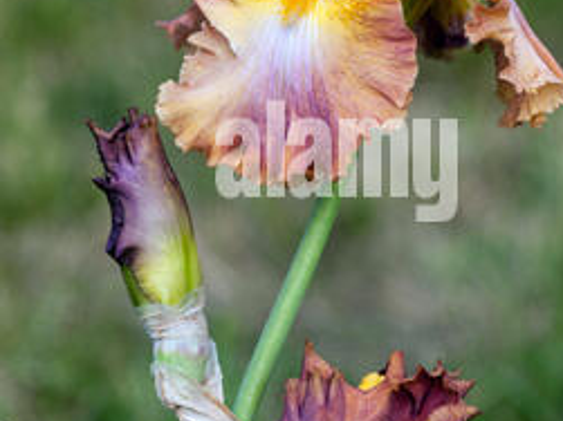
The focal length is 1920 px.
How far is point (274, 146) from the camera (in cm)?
53.7
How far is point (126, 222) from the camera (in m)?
0.562
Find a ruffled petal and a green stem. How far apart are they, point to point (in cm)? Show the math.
Ruffled petal: pixel (288, 70), depth ≈ 54.8 cm
Green stem: pixel (247, 410), depth ≈ 56.2 cm
Difference in the image plane ≈ 10.0 cm
Depth difference = 56.2 − 54.8 = 1.4 cm
Total distance = √(difference in the image plane² + depth difference²) = √(10.0² + 1.4²) = 10.1 cm
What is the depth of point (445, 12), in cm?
60.6
